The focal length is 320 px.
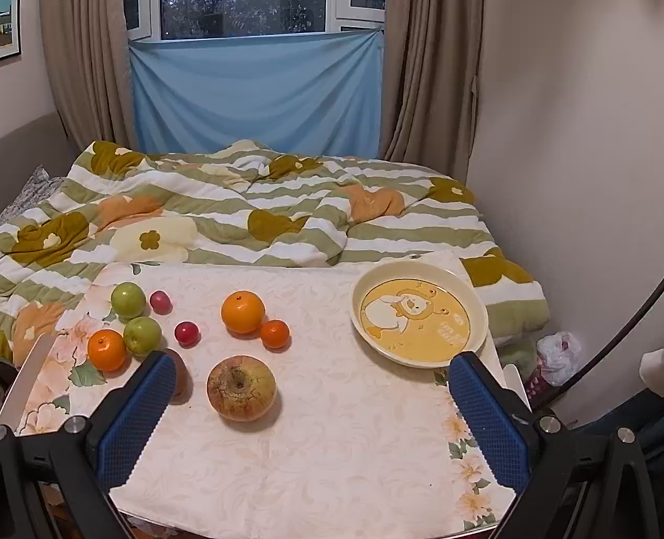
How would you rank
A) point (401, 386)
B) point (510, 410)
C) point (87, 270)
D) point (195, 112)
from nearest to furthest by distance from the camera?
point (510, 410), point (401, 386), point (87, 270), point (195, 112)

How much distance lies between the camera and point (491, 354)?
39.1 cm

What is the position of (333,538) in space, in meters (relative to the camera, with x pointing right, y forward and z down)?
(0.006, 0.224, 0.253)

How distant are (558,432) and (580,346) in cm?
89.5

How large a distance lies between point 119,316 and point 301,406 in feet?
1.025

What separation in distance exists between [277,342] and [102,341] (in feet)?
0.764

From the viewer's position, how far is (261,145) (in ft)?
4.653

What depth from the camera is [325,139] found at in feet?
5.218

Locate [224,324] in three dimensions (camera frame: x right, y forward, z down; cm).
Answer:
(-14.8, 42.5, 7.7)

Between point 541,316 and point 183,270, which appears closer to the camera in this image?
point 183,270

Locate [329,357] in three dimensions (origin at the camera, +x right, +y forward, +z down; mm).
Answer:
(-2, 397, 111)

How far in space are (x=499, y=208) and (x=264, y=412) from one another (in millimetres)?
1202

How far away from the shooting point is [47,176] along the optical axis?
1.050 m

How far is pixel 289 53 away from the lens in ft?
4.241

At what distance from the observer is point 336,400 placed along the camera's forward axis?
35.0 centimetres

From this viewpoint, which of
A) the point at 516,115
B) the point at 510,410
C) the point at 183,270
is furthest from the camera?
the point at 516,115

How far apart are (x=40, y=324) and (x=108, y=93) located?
1.187 m

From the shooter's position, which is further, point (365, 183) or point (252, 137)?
point (252, 137)

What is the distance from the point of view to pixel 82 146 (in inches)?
48.51

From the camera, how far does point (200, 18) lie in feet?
3.719

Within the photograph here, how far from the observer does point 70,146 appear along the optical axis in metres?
1.236

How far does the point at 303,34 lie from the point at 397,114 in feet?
1.985

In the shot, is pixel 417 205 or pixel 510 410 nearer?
pixel 510 410
